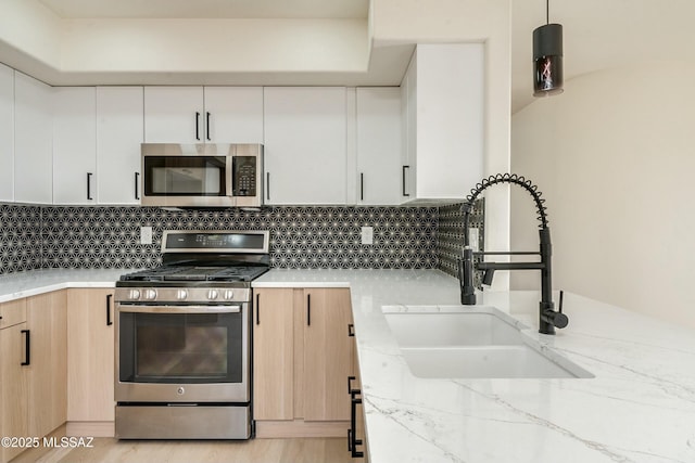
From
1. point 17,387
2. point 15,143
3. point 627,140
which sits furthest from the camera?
point 627,140

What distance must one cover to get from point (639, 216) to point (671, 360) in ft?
10.2

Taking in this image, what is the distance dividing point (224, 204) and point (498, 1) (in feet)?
5.84

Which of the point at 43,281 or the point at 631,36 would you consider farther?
the point at 631,36

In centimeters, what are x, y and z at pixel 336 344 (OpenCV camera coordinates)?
(-6, 62, 243)

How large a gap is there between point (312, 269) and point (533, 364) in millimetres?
1946

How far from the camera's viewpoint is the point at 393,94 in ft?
9.04

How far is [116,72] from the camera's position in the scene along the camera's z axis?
251cm

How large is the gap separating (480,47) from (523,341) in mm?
1476

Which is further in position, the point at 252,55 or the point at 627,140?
the point at 627,140

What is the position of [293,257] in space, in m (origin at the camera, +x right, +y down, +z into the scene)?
(-0.36, 0.18, 2.99)

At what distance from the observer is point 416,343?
5.38 ft

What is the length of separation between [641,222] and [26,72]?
4.40 meters

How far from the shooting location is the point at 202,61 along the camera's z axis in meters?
2.49

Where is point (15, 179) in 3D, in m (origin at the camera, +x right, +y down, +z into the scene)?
(-1.85, -0.29, 2.47)

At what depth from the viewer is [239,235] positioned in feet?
9.68

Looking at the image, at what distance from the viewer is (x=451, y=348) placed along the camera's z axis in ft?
4.18

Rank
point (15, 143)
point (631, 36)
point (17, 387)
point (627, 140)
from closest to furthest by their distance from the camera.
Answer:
point (17, 387) < point (15, 143) < point (631, 36) < point (627, 140)

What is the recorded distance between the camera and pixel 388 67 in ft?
7.96

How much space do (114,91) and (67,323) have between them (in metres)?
1.41

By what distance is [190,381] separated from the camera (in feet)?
7.68

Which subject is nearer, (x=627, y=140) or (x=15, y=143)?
(x=15, y=143)

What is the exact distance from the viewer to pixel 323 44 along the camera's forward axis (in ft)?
8.25
